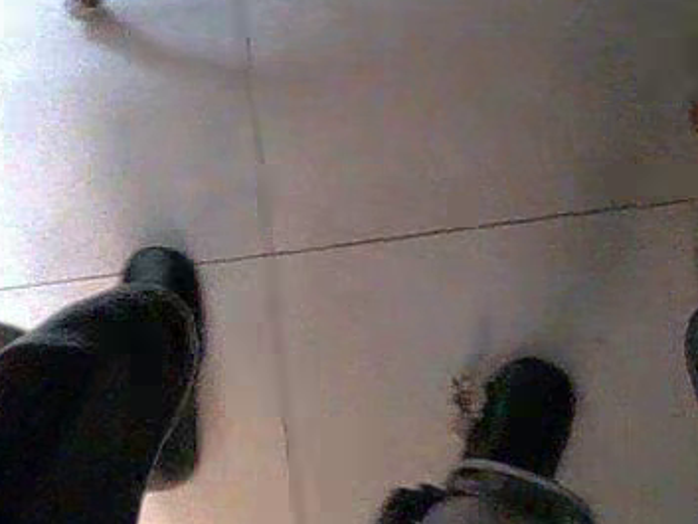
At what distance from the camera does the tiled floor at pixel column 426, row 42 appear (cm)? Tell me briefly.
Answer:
Roughly 61.1 centimetres from the viewpoint.
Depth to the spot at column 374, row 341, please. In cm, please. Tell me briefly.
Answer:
Roughly 62.9 centimetres.
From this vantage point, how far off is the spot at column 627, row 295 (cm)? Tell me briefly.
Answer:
Close to 60.7 centimetres.
